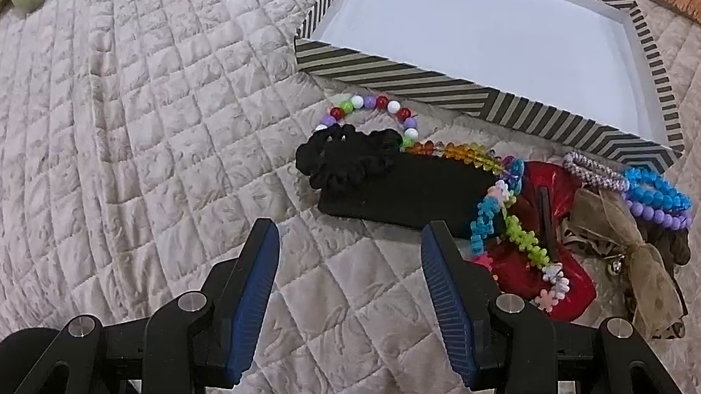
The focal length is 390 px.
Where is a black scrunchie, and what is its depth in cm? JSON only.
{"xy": [337, 158], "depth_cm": 22.6}
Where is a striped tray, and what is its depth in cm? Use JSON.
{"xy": [527, 116], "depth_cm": 25.7}
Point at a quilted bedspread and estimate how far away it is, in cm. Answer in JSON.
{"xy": [108, 146], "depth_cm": 25.7}
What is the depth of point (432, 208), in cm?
21.0
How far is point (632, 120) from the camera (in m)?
0.283
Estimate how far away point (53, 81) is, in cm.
30.3
